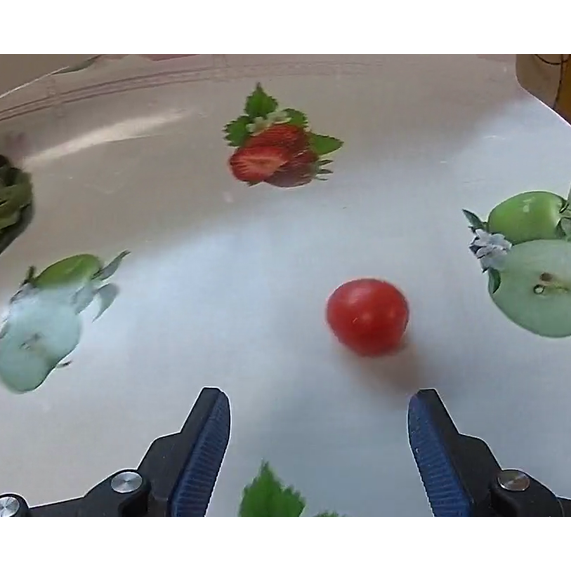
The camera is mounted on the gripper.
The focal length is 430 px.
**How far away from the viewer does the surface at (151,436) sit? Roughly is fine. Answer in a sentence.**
In camera coordinates, the surface at (151,436) has a depth of 7in.

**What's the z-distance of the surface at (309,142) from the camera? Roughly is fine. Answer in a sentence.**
The range from the camera to the surface at (309,142) is 11in.

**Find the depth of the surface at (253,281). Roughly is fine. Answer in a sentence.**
The camera sees the surface at (253,281) at a depth of 8in.

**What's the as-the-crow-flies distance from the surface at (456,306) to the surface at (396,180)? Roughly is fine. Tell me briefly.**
Straight-line distance, the surface at (456,306) to the surface at (396,180): 4in.

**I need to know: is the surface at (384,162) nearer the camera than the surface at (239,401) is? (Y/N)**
N

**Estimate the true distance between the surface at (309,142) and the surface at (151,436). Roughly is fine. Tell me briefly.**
Straight-line distance, the surface at (309,142) to the surface at (151,436): 8in.

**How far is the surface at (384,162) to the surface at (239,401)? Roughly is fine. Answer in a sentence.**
Going straight from the surface at (384,162) to the surface at (239,401) covers 7in.

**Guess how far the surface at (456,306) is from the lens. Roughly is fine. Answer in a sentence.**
From the look of it, the surface at (456,306) is 7in from the camera.

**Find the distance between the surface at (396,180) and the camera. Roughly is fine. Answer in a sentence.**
The surface at (396,180) has a depth from the camera of 10in.

